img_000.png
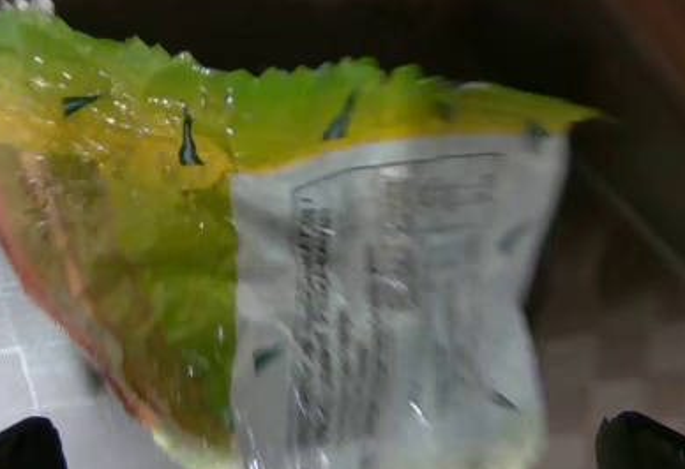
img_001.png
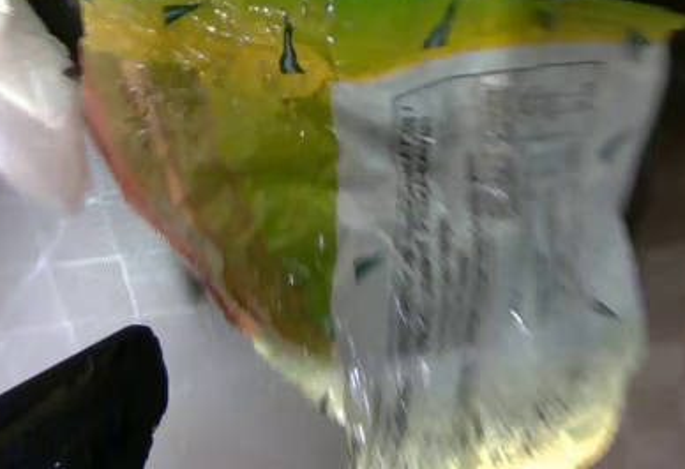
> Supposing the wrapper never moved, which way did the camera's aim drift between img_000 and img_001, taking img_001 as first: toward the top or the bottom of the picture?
The top.
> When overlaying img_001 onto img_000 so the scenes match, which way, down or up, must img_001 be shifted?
Down.
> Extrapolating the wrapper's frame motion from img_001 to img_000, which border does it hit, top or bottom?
Bottom.
